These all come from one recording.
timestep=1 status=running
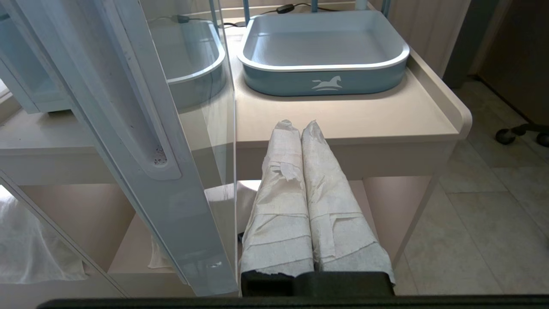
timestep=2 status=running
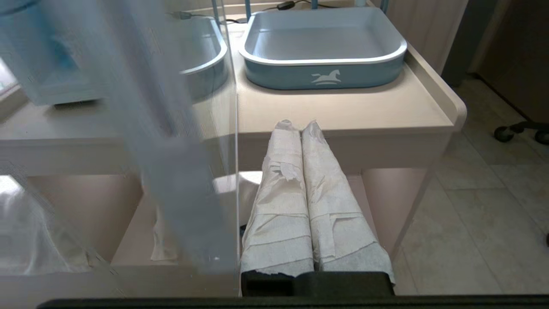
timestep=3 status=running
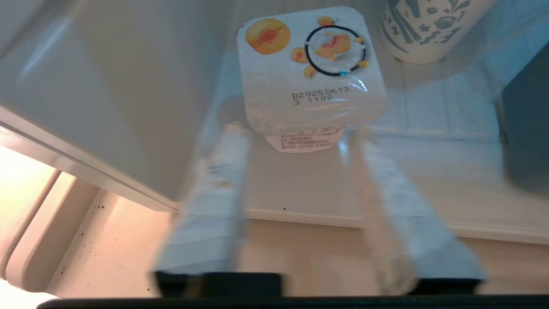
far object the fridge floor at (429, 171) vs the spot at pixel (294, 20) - The fridge floor at (429, 171)
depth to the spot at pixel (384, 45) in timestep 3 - 20.1cm
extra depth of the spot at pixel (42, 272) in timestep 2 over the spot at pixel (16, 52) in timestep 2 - 36.7cm
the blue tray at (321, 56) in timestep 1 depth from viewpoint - 66.9cm
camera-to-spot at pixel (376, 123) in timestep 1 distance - 46.2cm
